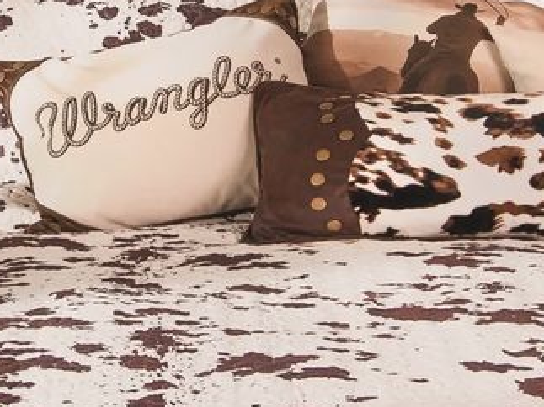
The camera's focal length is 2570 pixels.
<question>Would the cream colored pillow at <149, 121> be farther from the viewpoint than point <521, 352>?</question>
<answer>Yes.</answer>
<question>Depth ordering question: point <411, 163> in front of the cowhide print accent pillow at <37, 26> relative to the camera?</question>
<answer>Yes.</answer>
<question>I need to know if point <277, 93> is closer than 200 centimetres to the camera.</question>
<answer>No.</answer>
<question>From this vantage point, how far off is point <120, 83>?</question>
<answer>363.3 centimetres.</answer>
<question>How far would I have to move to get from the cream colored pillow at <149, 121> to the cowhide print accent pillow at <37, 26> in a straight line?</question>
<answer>43.7 centimetres.</answer>
